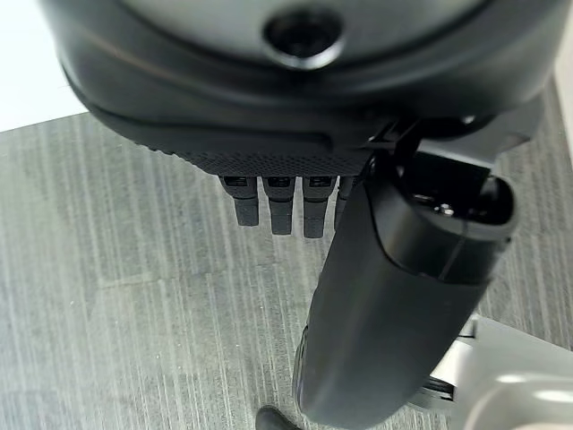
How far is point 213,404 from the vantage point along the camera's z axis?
1.622 ft

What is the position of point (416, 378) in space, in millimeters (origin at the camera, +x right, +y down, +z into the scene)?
(30, 39, 69)

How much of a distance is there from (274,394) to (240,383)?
65mm

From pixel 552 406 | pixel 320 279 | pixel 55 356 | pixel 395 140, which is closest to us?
pixel 395 140

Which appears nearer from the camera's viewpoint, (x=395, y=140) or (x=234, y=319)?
(x=395, y=140)

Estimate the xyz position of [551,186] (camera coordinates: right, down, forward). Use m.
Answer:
(0.493, -0.077, 0.534)

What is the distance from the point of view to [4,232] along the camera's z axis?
1.537 feet

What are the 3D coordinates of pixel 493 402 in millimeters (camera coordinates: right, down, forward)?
(83, 76, 116)

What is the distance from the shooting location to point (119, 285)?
478 mm

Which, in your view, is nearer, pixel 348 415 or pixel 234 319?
pixel 348 415

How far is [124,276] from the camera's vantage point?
1.568ft

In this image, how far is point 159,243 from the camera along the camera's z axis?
48.0 centimetres

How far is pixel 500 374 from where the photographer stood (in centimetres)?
11.9

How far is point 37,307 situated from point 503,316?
34.13 inches

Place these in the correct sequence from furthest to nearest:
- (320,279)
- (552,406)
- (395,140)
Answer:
(552,406), (320,279), (395,140)

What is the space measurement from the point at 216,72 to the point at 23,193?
629mm

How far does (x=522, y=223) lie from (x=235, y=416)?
65.9 centimetres

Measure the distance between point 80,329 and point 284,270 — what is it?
0.37 metres

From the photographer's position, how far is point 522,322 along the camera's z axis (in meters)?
0.54

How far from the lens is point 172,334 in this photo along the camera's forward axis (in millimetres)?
485

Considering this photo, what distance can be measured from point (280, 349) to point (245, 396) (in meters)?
0.11

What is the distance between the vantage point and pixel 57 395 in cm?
47.4

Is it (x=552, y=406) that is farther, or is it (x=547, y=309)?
(x=547, y=309)
